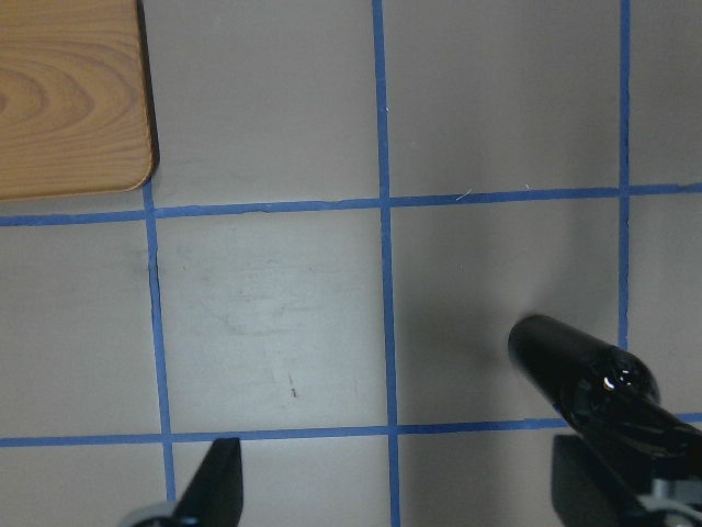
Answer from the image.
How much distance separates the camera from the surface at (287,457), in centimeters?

The distance from the camera to the surface at (287,457) is 54.2 centimeters.

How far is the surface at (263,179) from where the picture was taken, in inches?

The depth of the surface at (263,179) is 20.3 inches.

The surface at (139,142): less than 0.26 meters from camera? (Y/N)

N

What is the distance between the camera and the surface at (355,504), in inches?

The z-distance from the camera to the surface at (355,504) is 21.5 inches.

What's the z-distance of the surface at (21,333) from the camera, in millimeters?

Looking through the camera, the surface at (21,333) is about 535 millimeters away.

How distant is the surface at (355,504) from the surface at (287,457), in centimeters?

A straight line from the surface at (287,457) to the surface at (355,504) would be 9.0 centimeters long.

